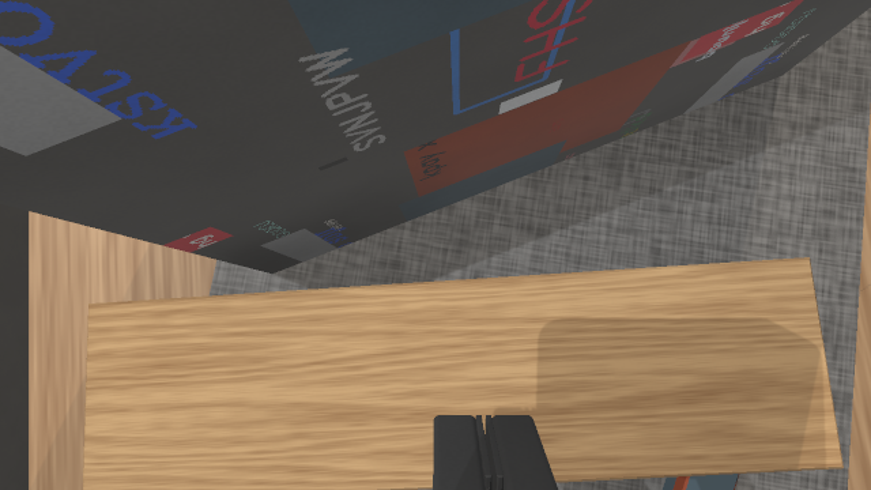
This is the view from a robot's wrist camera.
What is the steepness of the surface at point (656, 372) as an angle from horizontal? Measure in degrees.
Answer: around 0°
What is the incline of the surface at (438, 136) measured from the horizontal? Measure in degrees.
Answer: around 90°
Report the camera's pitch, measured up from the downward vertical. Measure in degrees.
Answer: around 9°
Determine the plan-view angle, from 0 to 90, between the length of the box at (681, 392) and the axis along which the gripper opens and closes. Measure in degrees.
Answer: around 4°
